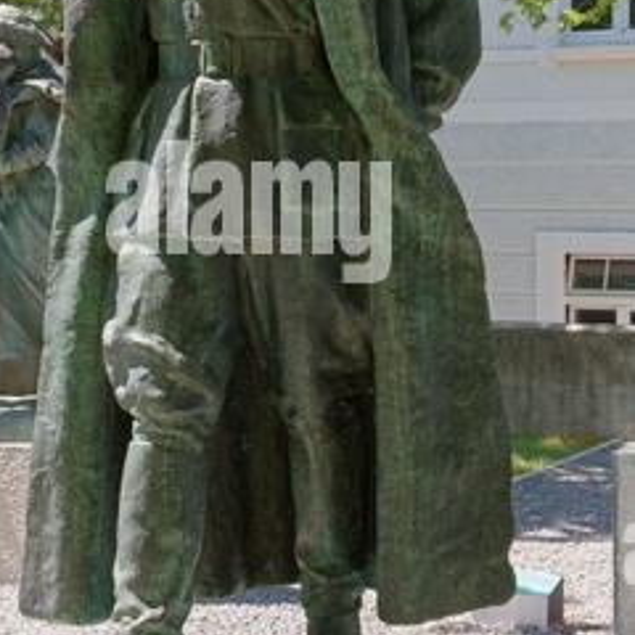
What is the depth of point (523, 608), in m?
7.539
